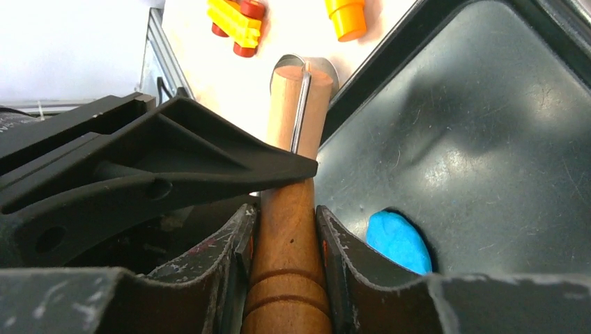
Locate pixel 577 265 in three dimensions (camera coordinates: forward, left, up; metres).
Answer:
(0.177, -0.167, -0.057)

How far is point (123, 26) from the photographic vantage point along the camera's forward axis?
648 mm

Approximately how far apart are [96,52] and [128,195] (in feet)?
2.457

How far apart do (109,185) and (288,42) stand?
0.287 m

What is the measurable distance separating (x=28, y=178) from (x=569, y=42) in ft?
0.801

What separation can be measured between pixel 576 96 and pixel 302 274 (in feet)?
0.594

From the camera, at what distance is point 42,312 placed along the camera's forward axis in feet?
0.103

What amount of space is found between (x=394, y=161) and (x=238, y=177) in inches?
6.73

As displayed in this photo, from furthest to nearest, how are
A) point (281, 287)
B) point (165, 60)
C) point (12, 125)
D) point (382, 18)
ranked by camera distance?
point (165, 60)
point (382, 18)
point (12, 125)
point (281, 287)

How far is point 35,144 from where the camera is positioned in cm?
9.5

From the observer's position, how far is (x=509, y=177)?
0.641 ft

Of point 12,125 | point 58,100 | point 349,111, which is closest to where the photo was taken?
point 12,125

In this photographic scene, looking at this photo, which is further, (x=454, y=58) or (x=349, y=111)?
(x=349, y=111)

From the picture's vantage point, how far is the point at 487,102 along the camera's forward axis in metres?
0.197

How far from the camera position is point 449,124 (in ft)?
0.716

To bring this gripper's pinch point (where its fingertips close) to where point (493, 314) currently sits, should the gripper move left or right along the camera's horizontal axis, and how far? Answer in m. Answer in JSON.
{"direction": "right", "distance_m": 0.025}

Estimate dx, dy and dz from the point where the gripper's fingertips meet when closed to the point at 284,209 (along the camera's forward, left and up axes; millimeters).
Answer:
(-19, 1, 3)

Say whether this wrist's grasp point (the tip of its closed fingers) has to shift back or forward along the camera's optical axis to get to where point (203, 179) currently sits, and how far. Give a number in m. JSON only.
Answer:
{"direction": "back", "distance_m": 0.035}

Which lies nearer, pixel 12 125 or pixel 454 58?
pixel 12 125

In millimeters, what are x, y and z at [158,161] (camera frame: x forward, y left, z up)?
(125, 57, 3)

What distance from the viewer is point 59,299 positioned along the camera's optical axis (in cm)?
3.2

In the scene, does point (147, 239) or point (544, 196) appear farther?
point (544, 196)

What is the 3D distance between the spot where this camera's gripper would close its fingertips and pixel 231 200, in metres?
0.034

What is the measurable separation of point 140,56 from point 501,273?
82.0 centimetres

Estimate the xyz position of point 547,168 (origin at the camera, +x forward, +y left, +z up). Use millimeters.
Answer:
(179, -151, 0)

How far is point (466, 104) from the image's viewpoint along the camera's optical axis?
0.678ft

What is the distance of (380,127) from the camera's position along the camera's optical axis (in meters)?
0.263
